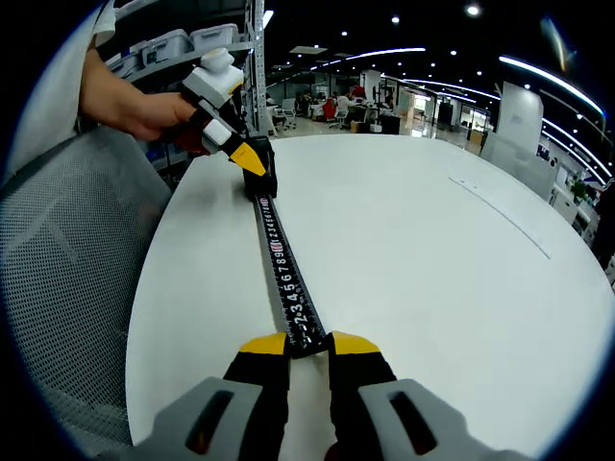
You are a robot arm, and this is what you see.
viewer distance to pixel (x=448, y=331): 122 millimetres
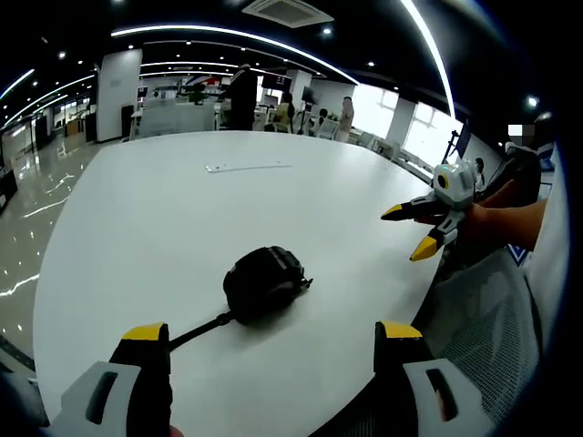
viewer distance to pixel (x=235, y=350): 177 millimetres
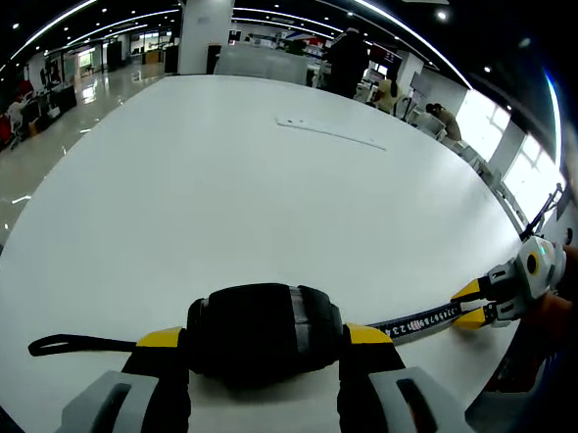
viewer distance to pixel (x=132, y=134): 287 millimetres
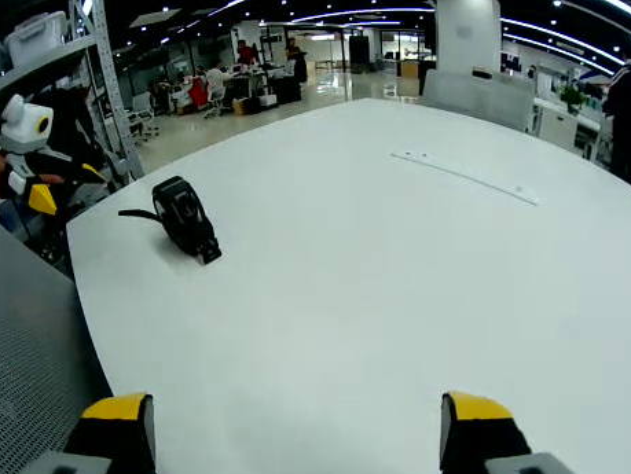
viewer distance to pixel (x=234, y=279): 291 millimetres
